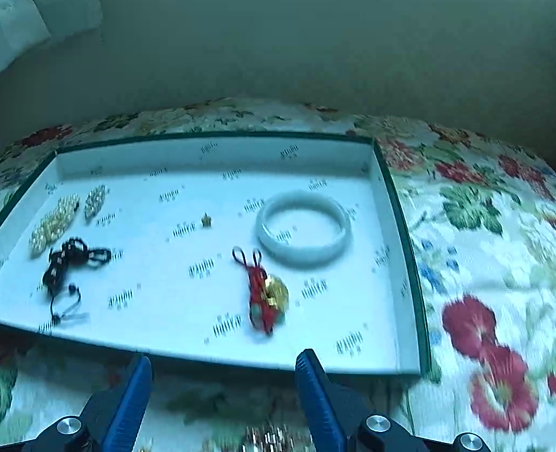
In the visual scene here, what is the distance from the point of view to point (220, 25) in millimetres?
433

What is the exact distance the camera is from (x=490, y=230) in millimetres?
258

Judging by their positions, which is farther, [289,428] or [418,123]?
[418,123]

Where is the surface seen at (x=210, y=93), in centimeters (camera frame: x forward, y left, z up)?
(50.7, 10.2, 21.9)

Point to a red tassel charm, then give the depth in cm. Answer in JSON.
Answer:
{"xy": [263, 294], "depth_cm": 19.3}

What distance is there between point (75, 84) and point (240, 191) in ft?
1.419

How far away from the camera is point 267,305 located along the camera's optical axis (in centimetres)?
19.0

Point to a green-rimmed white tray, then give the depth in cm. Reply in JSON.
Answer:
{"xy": [409, 267], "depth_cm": 18.6}

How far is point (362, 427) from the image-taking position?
71mm

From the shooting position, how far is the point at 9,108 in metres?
0.484

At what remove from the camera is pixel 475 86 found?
45.9 centimetres

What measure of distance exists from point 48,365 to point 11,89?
602mm

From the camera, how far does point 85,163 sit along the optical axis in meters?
0.309

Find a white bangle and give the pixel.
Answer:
[304, 233]

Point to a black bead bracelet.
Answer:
[74, 260]

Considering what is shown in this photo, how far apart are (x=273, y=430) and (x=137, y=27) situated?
0.548 meters

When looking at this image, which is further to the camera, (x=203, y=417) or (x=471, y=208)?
(x=471, y=208)

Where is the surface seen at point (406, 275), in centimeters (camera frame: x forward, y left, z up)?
(18.9, -7.8, -2.7)

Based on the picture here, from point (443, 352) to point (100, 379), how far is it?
0.212m

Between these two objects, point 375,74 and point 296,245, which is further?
point 375,74

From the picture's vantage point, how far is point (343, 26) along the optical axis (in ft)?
1.409
